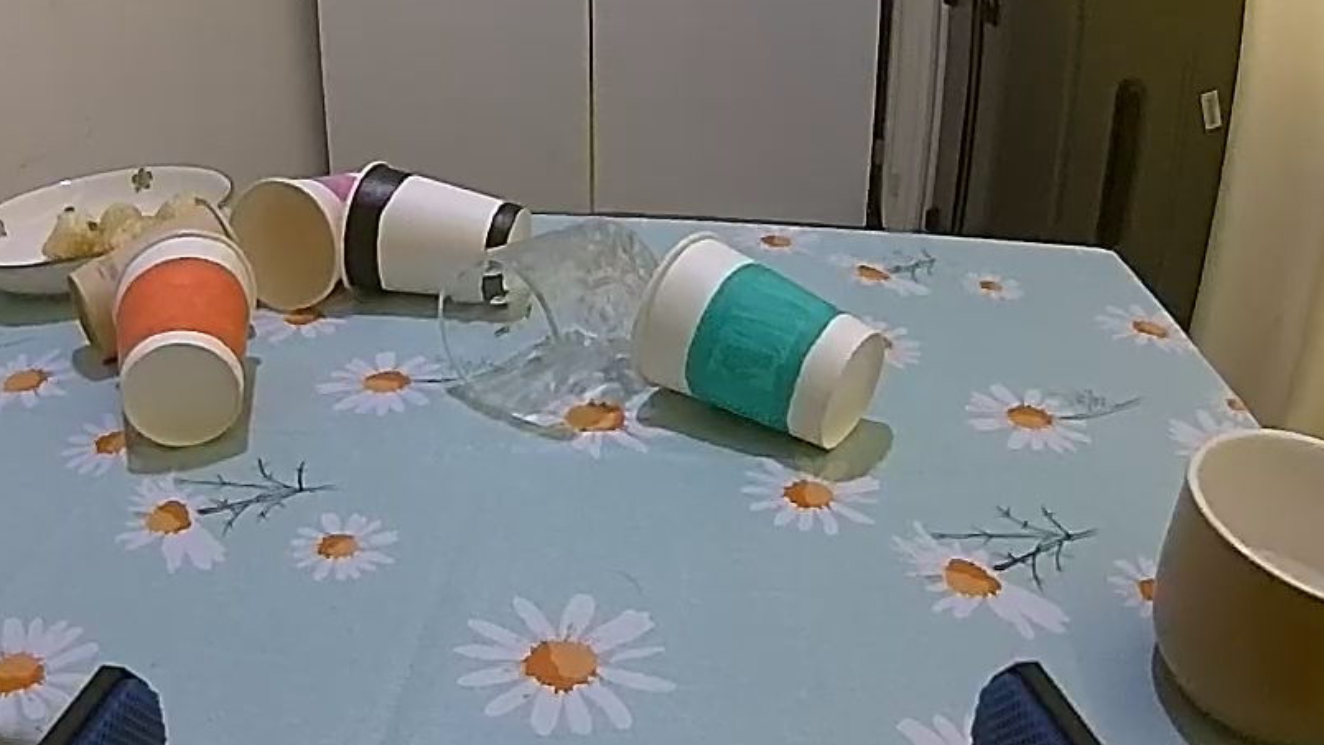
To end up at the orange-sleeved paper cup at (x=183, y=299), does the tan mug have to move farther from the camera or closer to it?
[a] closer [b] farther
[b]

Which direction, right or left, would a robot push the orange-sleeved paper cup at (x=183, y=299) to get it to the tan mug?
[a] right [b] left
[a]

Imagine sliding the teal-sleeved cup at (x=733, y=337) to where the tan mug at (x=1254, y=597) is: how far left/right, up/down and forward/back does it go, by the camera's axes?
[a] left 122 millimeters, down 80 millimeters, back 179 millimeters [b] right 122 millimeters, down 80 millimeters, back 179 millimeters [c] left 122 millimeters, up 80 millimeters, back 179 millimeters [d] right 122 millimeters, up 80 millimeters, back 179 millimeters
[b]

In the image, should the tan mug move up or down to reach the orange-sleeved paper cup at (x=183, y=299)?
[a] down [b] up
[b]

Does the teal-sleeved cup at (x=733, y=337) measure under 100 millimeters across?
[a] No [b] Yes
[b]

